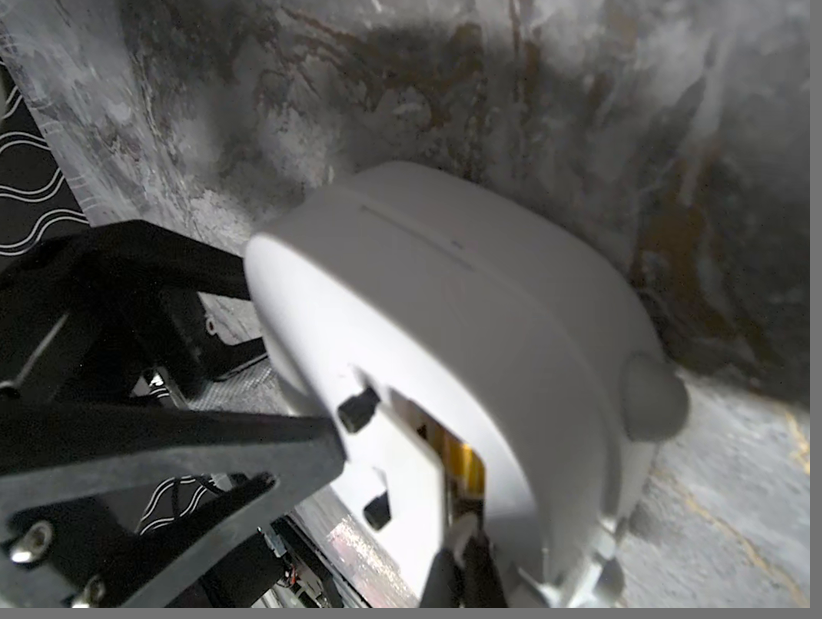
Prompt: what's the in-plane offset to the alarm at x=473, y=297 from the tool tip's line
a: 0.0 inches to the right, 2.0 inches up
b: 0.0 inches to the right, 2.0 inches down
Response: a

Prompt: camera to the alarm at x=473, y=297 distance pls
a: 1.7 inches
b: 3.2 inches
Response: b

